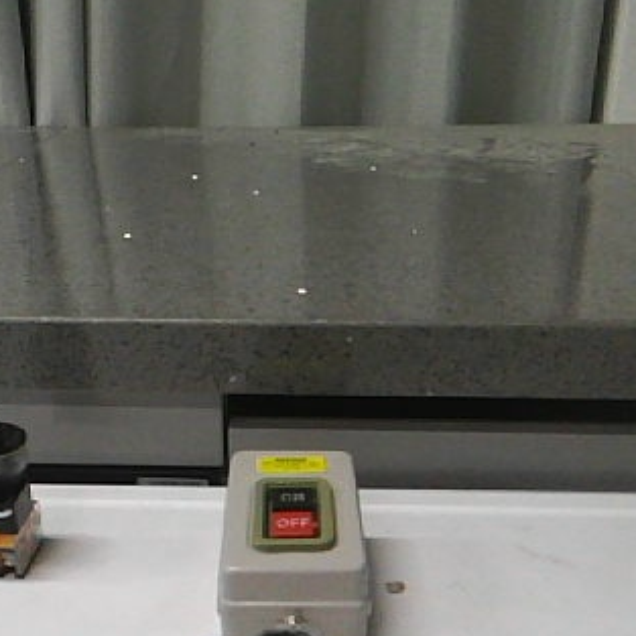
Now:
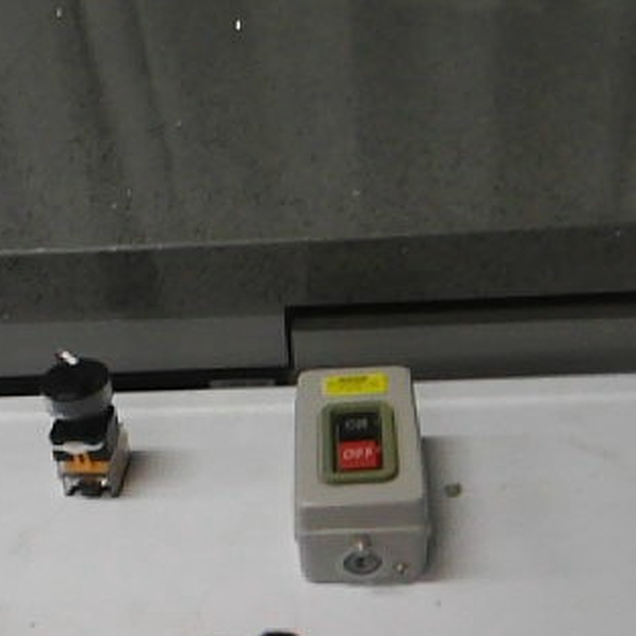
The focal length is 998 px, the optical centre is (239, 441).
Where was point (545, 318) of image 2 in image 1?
[492, 427]
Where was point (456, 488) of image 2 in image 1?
[398, 585]
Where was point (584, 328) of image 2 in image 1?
[532, 441]
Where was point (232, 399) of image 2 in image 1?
[160, 496]
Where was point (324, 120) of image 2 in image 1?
[273, 241]
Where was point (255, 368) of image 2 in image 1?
[187, 467]
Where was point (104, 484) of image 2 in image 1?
[9, 564]
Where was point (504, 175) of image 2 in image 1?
[451, 286]
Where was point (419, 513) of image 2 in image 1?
[359, 587]
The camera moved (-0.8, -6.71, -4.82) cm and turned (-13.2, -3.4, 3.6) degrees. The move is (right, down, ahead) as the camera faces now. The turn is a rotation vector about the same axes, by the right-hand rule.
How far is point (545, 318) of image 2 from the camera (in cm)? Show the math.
Same point in image 1: (492, 427)
Lens distortion: small
With the camera's turn undone = (492, 427) rotated by (13.2, 3.4, -3.6) degrees = (557, 171)
Shift in y = 171 − 318 = -147 px
Pixels from centre = 171 − 441 = -270 px
Depth = (focal length × move down − pixels from centre × move ahead) ÷ shift = (998 × (-6.71) − (-270) × (-4.82)) ÷ (-147) = (-6696.58 − 1301.4) ÷ (-147) = -7997.98 ÷ (-147) = 54.4 cm
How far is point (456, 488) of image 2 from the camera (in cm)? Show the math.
Same point in image 1: (398, 585)
Lens distortion: small
With the camera's turn undone = (398, 585) rotated by (13.2, 3.4, -3.6) degrees = (460, 342)
Shift in y = 342 − 488 = -146 px
Pixels from centre = 342 − 441 = -99 px
Depth = (focal length × move down − pixels from centre × move ahead) ÷ shift = (998 × (-6.71) − (-99) × (-4.82)) ÷ (-146) = (-6696.58 − 477.18) ÷ (-146) = -7173.76 ÷ (-146) = 49.1 cm
